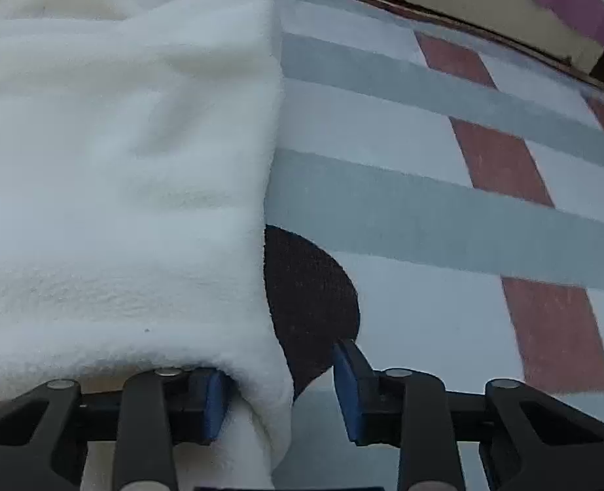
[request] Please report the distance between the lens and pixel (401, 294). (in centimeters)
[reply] About 21.6cm.
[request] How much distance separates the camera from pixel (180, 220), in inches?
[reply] It's about 6.1in away.
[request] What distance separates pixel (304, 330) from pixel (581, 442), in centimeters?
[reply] Around 12.9cm.
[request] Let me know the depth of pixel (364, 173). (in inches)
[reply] Looks like 10.2in.
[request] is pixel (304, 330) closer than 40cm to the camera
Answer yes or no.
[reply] yes
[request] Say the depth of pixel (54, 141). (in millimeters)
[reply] Its depth is about 175mm.
